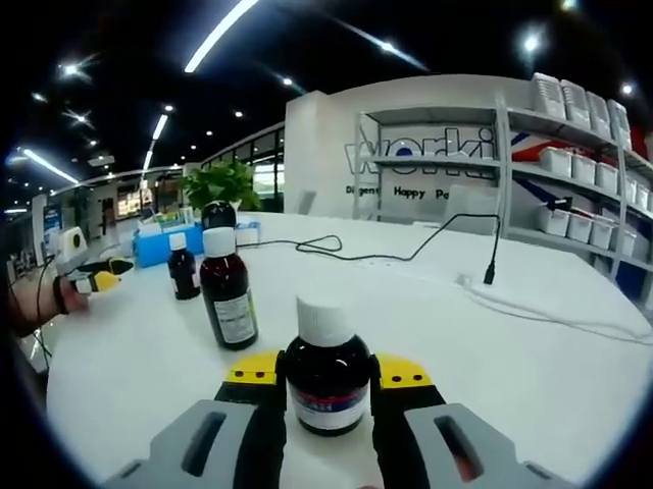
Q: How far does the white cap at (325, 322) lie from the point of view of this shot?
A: ~0.09 m.
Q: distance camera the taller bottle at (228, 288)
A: ~0.17 m.
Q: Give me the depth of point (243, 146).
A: ~4.58 m.
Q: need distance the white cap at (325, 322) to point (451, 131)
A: ~2.65 m.
